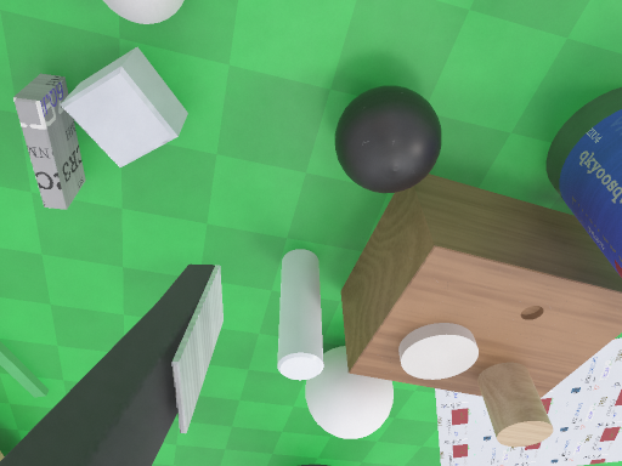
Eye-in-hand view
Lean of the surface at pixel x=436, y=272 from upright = 90°
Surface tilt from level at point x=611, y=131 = 90°
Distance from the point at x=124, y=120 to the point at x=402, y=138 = 11 centimetres
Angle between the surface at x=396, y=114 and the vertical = 36°
